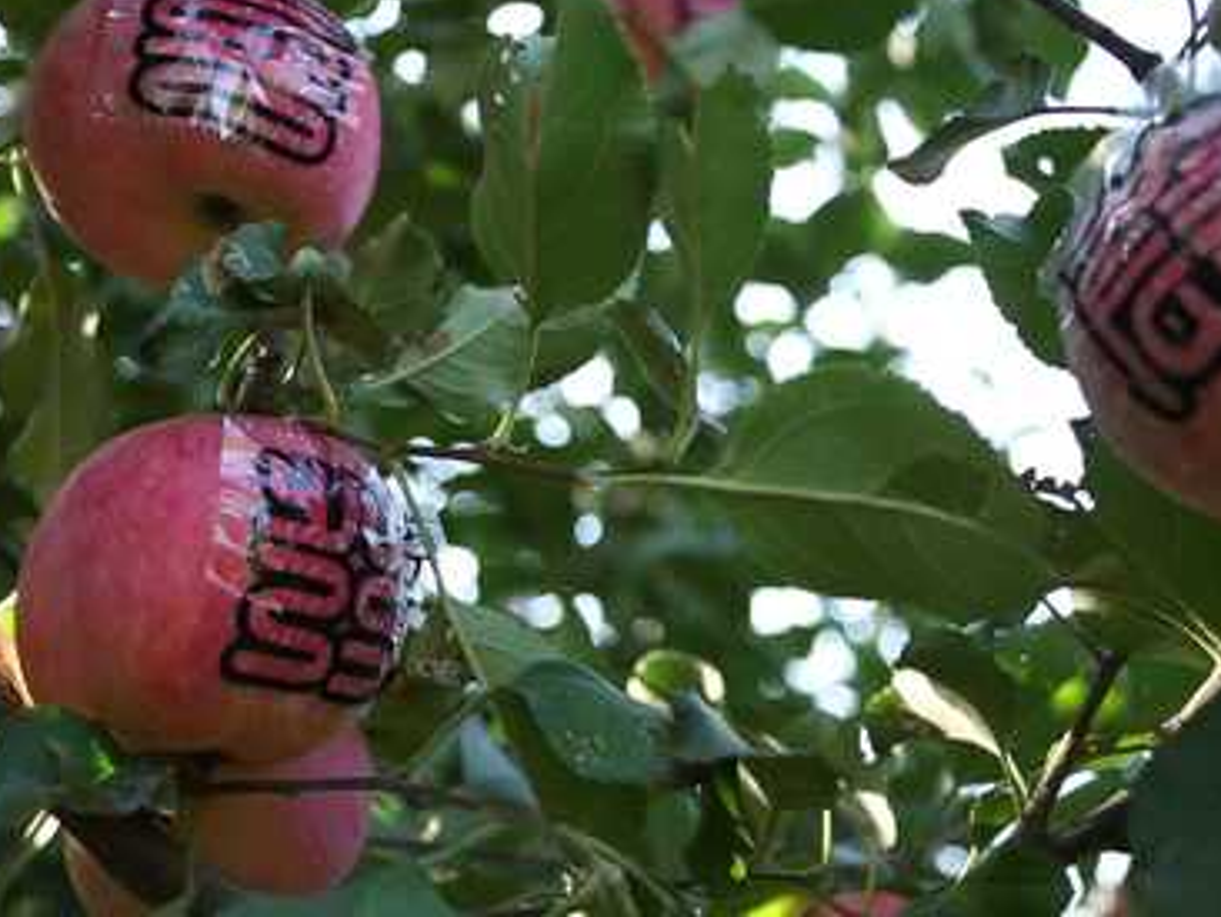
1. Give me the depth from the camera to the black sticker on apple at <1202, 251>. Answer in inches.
25.6 in
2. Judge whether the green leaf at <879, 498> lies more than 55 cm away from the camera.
Yes
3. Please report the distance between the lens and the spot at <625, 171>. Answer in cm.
74.4 cm
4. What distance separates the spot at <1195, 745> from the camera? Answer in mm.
694 mm
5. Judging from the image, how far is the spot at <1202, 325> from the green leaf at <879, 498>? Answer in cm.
10.8 cm
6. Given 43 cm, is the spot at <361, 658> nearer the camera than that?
No
